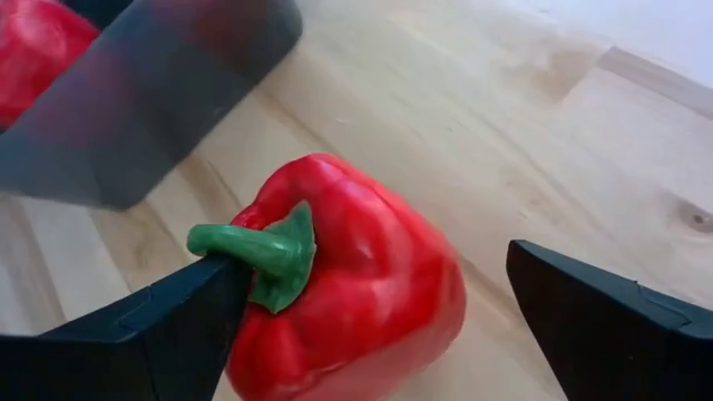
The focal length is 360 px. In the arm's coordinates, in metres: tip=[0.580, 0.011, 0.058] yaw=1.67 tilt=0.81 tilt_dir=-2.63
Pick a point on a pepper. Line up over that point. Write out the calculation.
Pepper: pixel (347, 277)
Where the gripper would land: (389, 263)
Gap right in the picture ~ -0.004 m
Gap up in the picture ~ -0.008 m
Picture right, in the arm's axes = (cos(yaw), sin(yaw)) = (cos(1.67), sin(1.67)) = (-0.099, 0.995)
Picture up, in the arm's axes = (-sin(yaw), cos(yaw)) = (-0.995, -0.099)
Move = gap right * picture right + gap up * picture up = -0.004 * (-0.099, 0.995) + (-0.008) * (-0.995, -0.099) = (0.008, -0.003) m
Target = tip + move = (0.580, 0.011) + (0.008, -0.003) = (0.588, 0.008) m
Distance to move = sqrt(0.008**2 + (-0.003)**2) = 0.009 m
Lined up already (within 0.02 m)? 0.009 < 0.02, so yes
